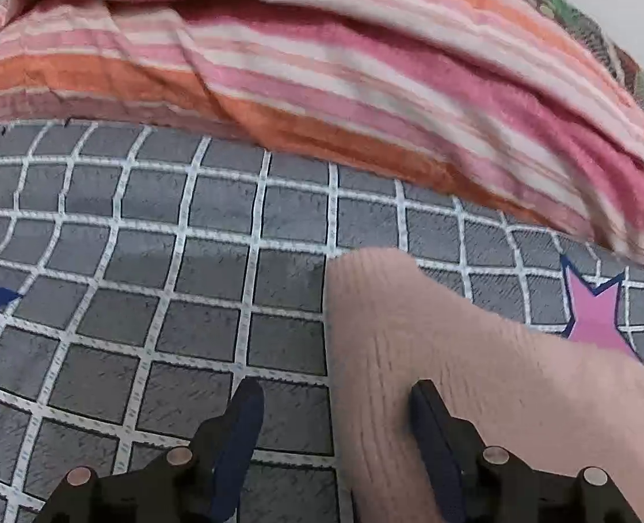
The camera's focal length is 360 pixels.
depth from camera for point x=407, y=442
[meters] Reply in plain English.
Point x=407, y=442 is at a depth of 0.103 meters.
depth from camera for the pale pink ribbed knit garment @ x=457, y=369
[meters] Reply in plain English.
The pale pink ribbed knit garment @ x=457, y=369 is at a depth of 0.129 meters.
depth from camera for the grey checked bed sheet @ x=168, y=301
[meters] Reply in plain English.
The grey checked bed sheet @ x=168, y=301 is at a depth of 0.166 meters.
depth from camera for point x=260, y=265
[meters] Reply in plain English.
Point x=260, y=265 is at a depth of 0.186 meters.
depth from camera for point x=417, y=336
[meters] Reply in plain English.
Point x=417, y=336 is at a depth of 0.137 meters.
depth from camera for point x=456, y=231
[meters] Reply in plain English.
Point x=456, y=231 is at a depth of 0.217 meters.
